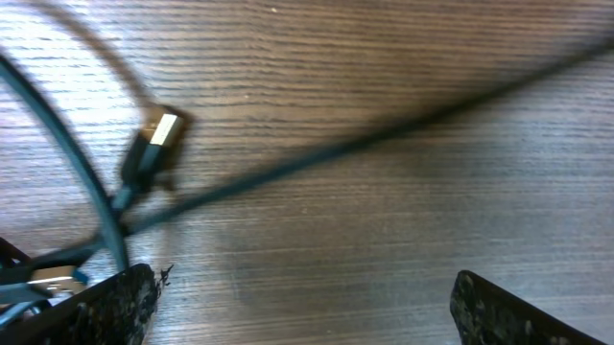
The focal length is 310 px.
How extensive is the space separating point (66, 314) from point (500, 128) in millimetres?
160

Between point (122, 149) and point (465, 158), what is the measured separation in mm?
142

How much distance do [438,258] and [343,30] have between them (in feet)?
0.36

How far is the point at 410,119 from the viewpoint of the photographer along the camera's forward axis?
0.13 metres

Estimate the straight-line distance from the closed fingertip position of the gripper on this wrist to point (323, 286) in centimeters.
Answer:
5.1

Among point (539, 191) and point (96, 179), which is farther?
point (539, 191)

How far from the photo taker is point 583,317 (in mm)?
166

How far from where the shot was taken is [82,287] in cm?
12.7

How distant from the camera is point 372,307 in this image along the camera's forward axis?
0.485 ft

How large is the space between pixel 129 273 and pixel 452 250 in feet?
0.44

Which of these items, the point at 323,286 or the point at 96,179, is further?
the point at 323,286

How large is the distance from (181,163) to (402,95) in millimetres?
93

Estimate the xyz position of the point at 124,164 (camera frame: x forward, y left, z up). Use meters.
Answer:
(0.119, 0.071, 0.003)

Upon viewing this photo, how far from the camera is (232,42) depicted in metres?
0.12

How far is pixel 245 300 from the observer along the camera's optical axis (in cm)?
13.9

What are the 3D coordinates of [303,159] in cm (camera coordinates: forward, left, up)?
(12.8, 0.2, 0.6)

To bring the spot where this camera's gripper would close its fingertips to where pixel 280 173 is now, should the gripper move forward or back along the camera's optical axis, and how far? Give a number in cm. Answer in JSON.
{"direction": "forward", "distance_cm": 3.3}

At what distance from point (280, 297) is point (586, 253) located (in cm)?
15.6

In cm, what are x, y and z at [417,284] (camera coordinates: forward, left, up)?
(14.8, -5.3, -5.3)

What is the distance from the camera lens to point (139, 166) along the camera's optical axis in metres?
0.12

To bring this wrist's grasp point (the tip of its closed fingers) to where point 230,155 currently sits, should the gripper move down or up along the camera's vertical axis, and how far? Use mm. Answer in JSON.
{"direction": "up", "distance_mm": 41}

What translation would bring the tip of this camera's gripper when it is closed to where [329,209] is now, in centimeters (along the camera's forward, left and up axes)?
(3.9, -1.0, 1.8)

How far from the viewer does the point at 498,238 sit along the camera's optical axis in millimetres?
148

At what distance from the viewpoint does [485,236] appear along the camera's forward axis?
0.15m
